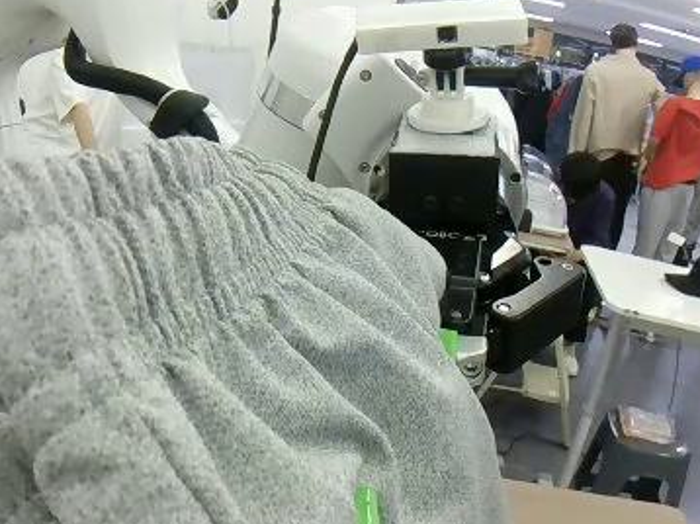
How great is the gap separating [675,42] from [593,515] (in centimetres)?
614.9

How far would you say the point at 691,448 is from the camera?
282.1cm

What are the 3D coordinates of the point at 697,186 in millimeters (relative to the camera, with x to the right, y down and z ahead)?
(2012, -477, 3796)

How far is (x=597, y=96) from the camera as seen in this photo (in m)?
3.870

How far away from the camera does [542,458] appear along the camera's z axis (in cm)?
264.1

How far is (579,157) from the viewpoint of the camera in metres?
3.343

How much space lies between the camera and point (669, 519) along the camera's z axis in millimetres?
826

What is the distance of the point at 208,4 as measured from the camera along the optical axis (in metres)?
2.648

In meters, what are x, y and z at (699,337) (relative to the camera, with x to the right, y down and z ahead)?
(0.886, 0.173, 1.648)

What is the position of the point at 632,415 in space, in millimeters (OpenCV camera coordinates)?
(911, 477, 2123)

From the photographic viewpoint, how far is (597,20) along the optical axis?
587.3cm

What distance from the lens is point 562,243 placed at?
2220 millimetres

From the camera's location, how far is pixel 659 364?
146.23 inches
